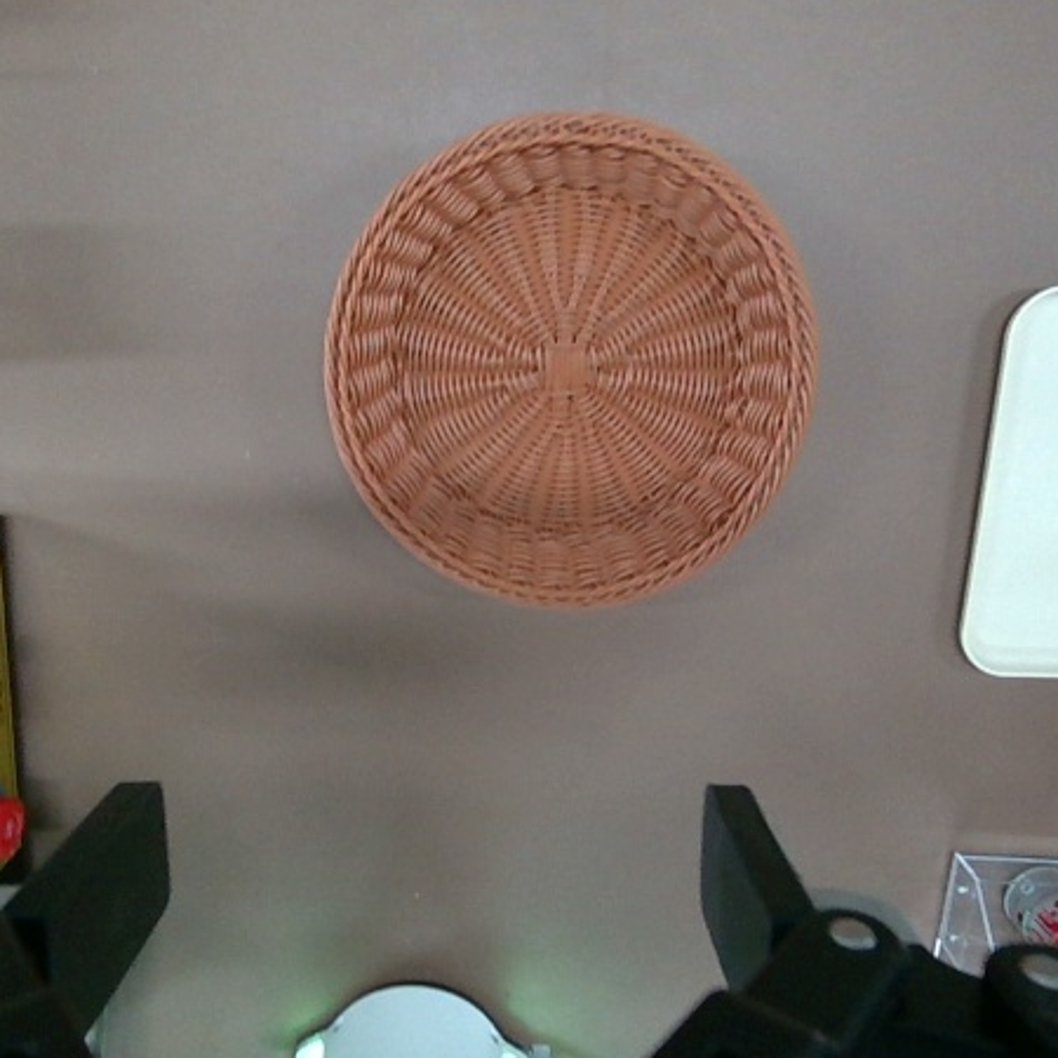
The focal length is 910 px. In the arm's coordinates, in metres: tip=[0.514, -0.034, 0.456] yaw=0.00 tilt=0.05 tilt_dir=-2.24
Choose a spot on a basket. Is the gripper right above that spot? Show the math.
Basket: pixel (574, 330)
Going straight down, the gripper lands at: (508, 446)
Error right in the image ≈ 0.044 m
Error up in the image ≈ 0.074 m
Image right, in the arm's axes = (cos(yaw), sin(yaw)) = (cos(0.00), sin(0.00)) = (1.000, 0.000)
Image up, in the arm's axes = (-sin(yaw), cos(yaw)) = (0.000, 1.000)
Move = error right × image right + error up × image up = 0.044 × (1.000, 0.000) + 0.074 × (0.000, 1.000) = (0.044, 0.074) m
Target = tip + move = (0.514, -0.034) + (0.044, 0.074) = (0.558, 0.040) m
Distance to move = √(0.044² + 0.074²) = 0.086 m
Lined up (within 0.02 m)? 0.086 ≥ 0.02, so no
